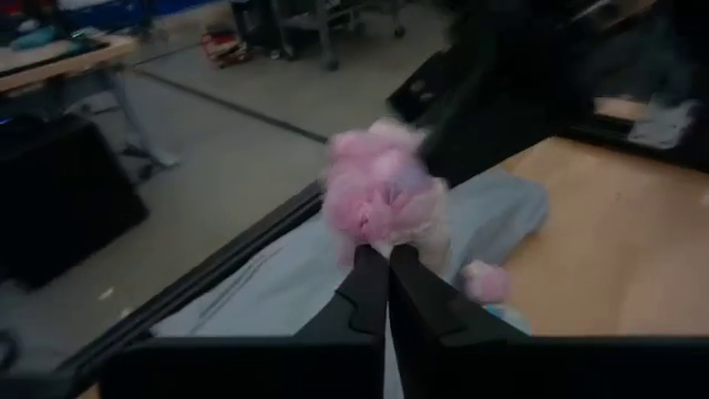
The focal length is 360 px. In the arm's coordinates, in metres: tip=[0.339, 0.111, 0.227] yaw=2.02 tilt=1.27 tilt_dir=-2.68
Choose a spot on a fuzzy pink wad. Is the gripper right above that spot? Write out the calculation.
Fuzzy pink wad: pixel (381, 191)
Where the gripper would land: below the picture
Error right in the picture ~ -0.002 m
Error up in the picture ~ 0.022 m
Picture right, in the arm's axes = (cos(yaw), sin(yaw)) = (cos(2.02), sin(2.02)) = (-0.434, 0.901)
Picture up, in the arm's axes = (-sin(yaw), cos(yaw)) = (-0.901, -0.434)
Move = error right * picture right + error up * picture up = -0.002 * (-0.434, 0.901) + 0.022 * (-0.901, -0.434) = (-0.019, -0.011) m
New position = tip + move = (0.339, 0.111) + (-0.019, -0.011) = (0.320, 0.100) m
Distance to move = sqrt((-0.019)**2 + (-0.011)**2) = 0.022 m
Lined up (within 0.02 m)? 0.022 >= 0.02, so no
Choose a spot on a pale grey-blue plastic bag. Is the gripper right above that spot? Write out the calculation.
Pale grey-blue plastic bag: pixel (277, 276)
Where the gripper would land: below the picture
Error right in the picture ~ -0.108 m
Error up in the picture ~ 0.188 m
Picture right, in the arm's axes = (cos(yaw), sin(yaw)) = (cos(2.02), sin(2.02)) = (-0.434, 0.901)
Picture up, in the arm's axes = (-sin(yaw), cos(yaw)) = (-0.901, -0.434)
Move = error right * picture right + error up * picture up = -0.108 * (-0.434, 0.901) + 0.188 * (-0.901, -0.434) = (-0.123, -0.179) m
New position = tip + move = (0.339, 0.111) + (-0.123, -0.179) = (0.216, -0.068) m
Distance to move = sqrt((-0.123)**2 + (-0.179)**2) = 0.217 m
Lined up (within 0.02 m)? 0.217 >= 0.02, so no
